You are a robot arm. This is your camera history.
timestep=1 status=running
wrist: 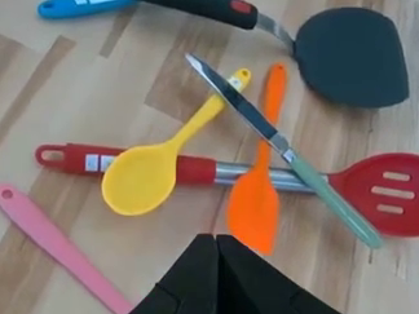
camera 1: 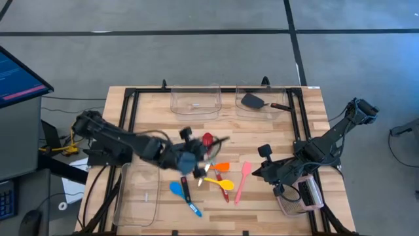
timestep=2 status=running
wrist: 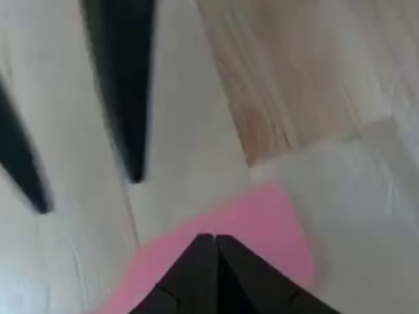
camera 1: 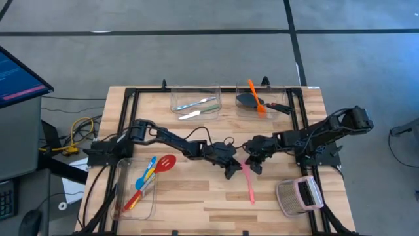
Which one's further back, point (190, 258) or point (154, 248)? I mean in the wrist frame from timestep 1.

point (154, 248)

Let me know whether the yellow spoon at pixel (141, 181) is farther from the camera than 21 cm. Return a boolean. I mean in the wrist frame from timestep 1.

true

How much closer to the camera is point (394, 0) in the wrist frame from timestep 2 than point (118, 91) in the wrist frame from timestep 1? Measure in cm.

22 cm

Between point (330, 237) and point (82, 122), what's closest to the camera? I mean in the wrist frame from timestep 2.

point (330, 237)

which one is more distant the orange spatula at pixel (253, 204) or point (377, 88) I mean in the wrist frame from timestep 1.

point (377, 88)

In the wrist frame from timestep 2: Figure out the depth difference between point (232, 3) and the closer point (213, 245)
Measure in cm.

6 cm

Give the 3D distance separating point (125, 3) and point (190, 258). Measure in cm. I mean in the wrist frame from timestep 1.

34 cm

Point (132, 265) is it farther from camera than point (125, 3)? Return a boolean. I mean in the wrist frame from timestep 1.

false

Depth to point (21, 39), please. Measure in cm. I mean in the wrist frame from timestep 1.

33 cm

